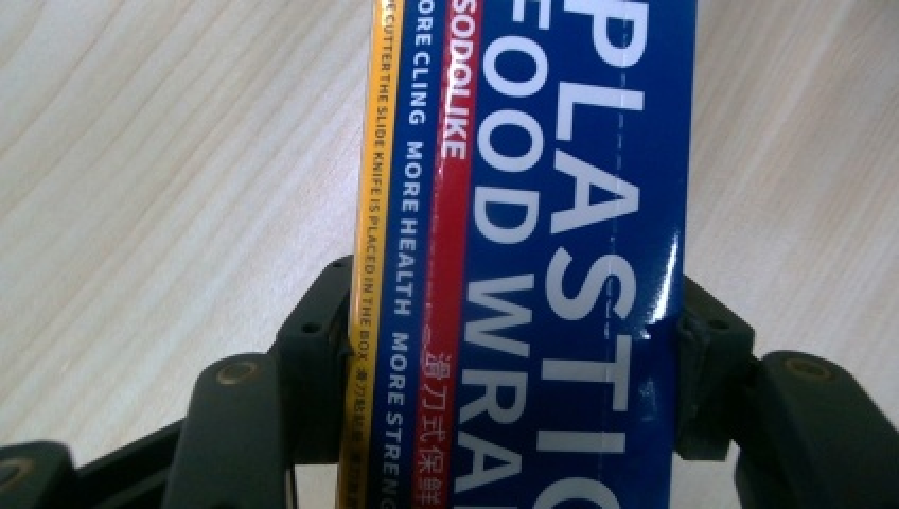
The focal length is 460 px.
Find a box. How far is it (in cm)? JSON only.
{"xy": [522, 191], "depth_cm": 6.9}
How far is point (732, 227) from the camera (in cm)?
13.1
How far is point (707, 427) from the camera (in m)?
0.072
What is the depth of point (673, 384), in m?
0.071
